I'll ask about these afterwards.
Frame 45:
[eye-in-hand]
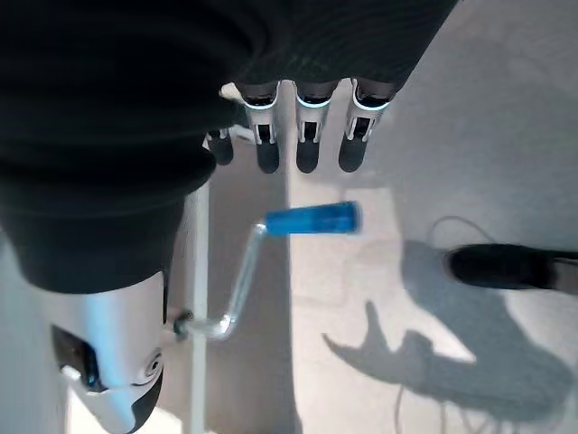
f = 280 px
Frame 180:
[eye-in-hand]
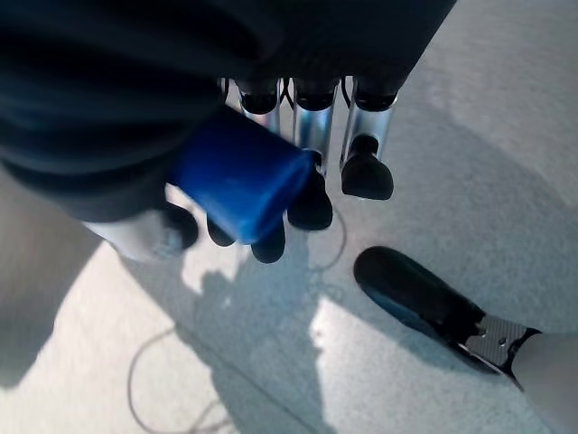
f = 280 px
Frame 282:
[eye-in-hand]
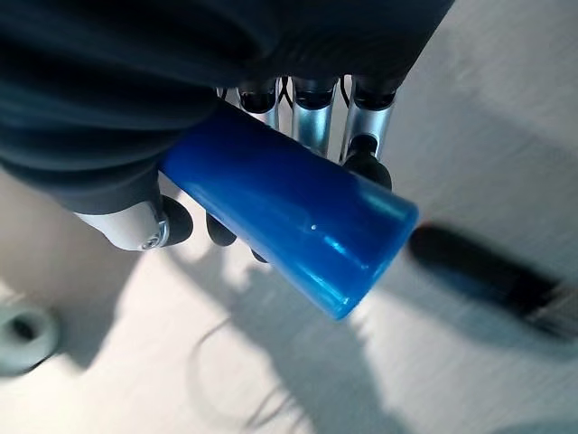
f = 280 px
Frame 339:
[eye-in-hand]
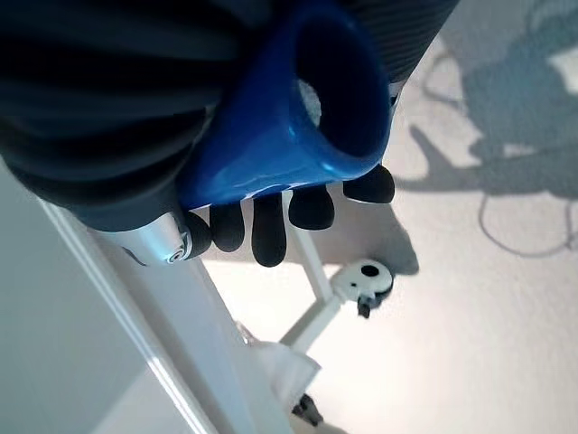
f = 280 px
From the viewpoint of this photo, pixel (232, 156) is 7.2 centimetres away.
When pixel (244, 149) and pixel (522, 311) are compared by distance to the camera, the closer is pixel (244, 149).
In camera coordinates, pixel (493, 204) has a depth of 49.6 centimetres.
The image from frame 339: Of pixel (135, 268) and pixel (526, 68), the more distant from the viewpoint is pixel (526, 68).
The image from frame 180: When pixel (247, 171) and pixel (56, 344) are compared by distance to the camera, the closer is pixel (247, 171).
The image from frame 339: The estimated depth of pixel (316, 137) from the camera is 5.9 centimetres.
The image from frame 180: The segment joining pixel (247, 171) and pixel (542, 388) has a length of 30.6 centimetres.
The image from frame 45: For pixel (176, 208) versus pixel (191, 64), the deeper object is pixel (176, 208).
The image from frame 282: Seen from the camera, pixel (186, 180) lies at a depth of 9.5 centimetres.
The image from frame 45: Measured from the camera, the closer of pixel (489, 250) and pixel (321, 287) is pixel (489, 250).
